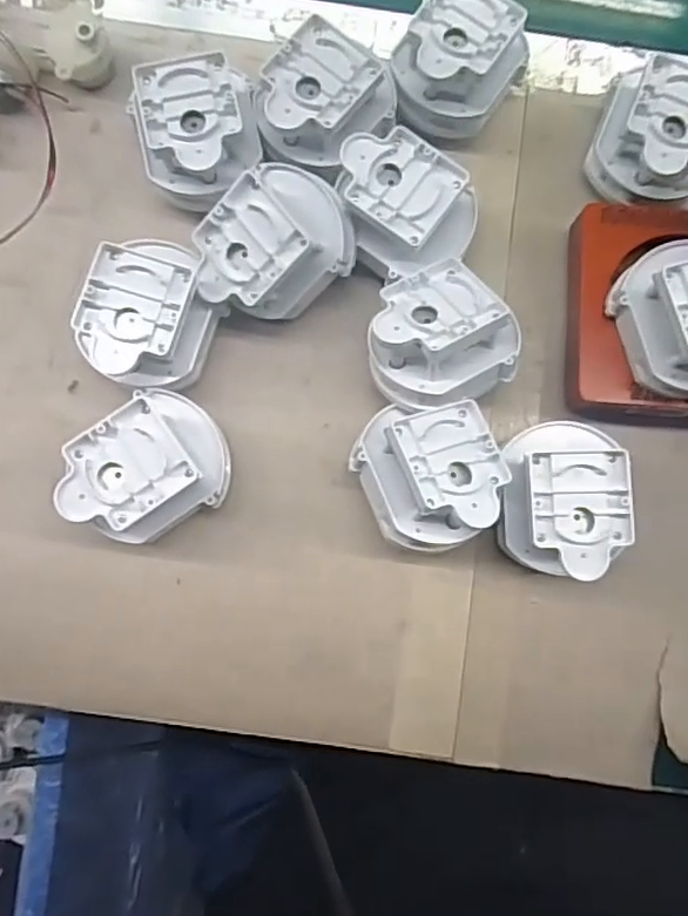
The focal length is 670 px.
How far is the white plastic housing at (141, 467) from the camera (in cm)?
31.0
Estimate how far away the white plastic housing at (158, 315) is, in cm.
31.9
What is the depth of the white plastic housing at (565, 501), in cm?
31.6
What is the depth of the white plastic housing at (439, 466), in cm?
31.2
